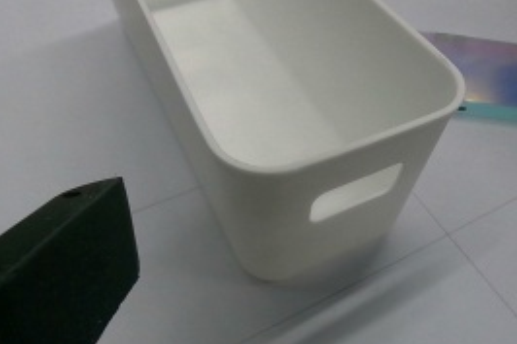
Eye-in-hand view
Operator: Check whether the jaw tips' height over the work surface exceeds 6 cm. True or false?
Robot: true
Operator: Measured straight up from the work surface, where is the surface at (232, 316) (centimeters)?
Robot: 0.0 cm
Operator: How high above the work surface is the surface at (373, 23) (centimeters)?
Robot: 8.5 cm
